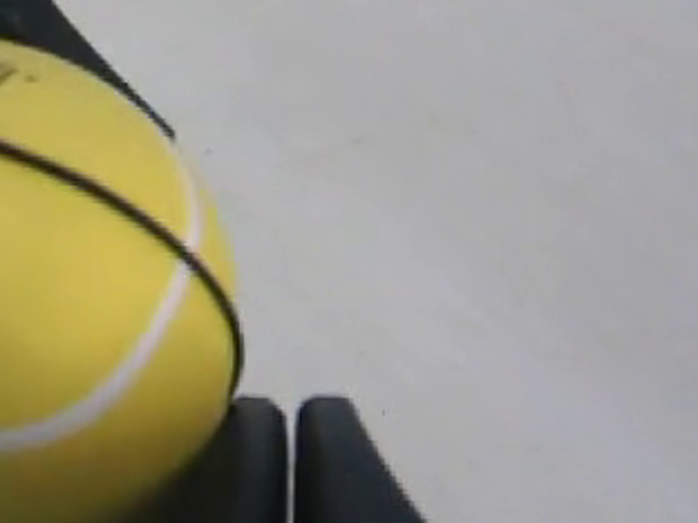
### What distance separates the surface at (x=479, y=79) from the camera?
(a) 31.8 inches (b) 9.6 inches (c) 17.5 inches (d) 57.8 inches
c

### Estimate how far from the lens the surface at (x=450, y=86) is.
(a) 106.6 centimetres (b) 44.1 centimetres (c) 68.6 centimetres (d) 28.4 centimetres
b

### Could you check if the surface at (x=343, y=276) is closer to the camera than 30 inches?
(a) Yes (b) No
a

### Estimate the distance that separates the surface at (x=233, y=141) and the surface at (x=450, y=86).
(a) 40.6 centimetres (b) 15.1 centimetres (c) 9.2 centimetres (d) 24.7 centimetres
c

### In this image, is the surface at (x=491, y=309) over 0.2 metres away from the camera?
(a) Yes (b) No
a

